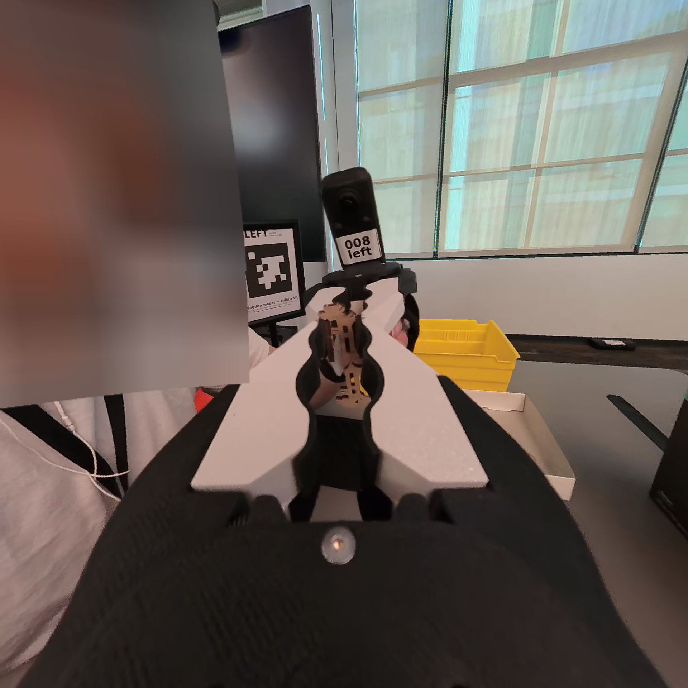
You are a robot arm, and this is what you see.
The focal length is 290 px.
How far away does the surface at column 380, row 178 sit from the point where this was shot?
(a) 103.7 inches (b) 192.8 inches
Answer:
a
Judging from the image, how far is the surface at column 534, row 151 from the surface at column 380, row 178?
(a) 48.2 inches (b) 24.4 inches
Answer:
a
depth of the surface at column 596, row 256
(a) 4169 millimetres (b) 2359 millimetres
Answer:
b
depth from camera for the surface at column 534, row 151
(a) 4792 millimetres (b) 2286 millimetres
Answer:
b
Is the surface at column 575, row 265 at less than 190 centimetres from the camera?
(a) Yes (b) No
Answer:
b
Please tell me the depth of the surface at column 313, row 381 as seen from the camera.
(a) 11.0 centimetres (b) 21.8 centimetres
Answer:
a
